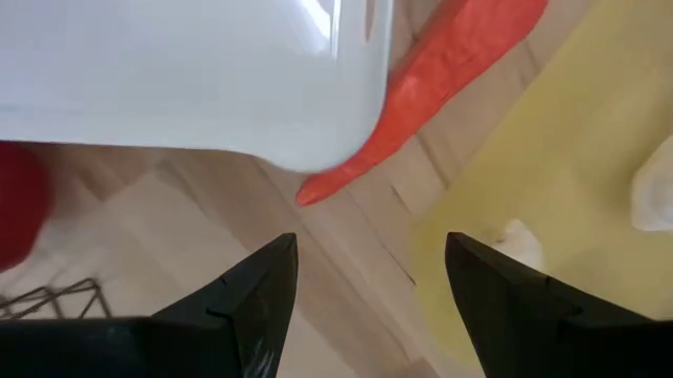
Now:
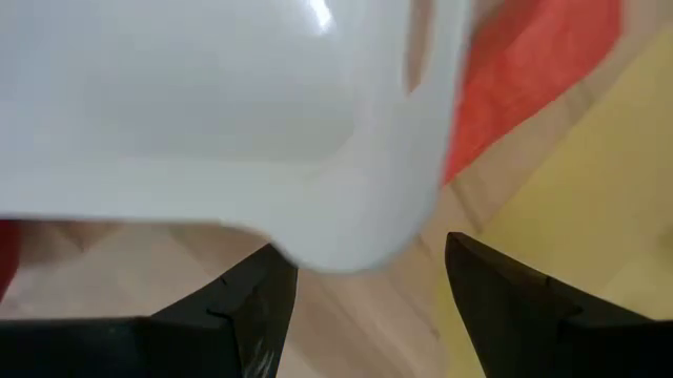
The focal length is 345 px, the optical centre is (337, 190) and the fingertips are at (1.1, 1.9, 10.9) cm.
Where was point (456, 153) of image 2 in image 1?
[418, 107]
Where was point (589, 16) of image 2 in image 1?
out of view
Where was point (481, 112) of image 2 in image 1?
[437, 71]
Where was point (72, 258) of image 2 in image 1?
[92, 211]
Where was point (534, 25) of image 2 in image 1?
out of view
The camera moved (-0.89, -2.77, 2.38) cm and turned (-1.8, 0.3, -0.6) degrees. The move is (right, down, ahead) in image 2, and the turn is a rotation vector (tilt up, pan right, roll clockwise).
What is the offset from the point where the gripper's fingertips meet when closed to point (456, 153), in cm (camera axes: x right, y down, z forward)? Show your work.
Same point in image 1: (418, 107)
Lens distortion: small
With the camera's turn undone = (418, 107) rotated by (1.8, -0.3, 0.6) degrees = (418, 96)
Disparity in y = 96 - 153 = -57 px
Pixels from centre = 96 - 190 = -94 px
Depth = (focal length * move down - pixels from centre * move ahead) / disparity = (345 * (-2.77) - (-94) * 2.38) / (-57) = (-955.65 - (-223.72)) / (-57) = -731.93 / (-57) = 12.8 cm
Right of the camera = (x - centre x) * depth / focal length = (456 - 337) * 12.8 / 345 = 4.4 cm
Down from the camera = (y - centre y) * depth / focal length = (153 - 190) * 12.8 / 345 = -1.4 cm
Offset = (right, down, depth) - fingertips = (4.4, -1.4, 12.8) - (1.1, 1.9, 10.9) = (3.3, -3.3, 1.9) cm
Would the fingertips close on that exact spot? no
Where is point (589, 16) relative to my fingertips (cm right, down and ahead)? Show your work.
Same point in image 1: out of view, so can't triangulate
Depth by eye: about 10.6 cm
Right of the camera = (x - centre x) * depth / focal length = (589 - 337) * 10.6 / 345 = 7.7 cm
Down from the camera = (y - centre y) * depth / focal length = (16 - 190) * 10.6 / 345 = -5.3 cm
Offset = (right, down, depth) - fingertips = (7.7, -5.3, 10.6) - (1.1, 1.9, 10.9) = (6.6, -7.2, -0.3) cm
Would the fingertips close on that exact spot? no
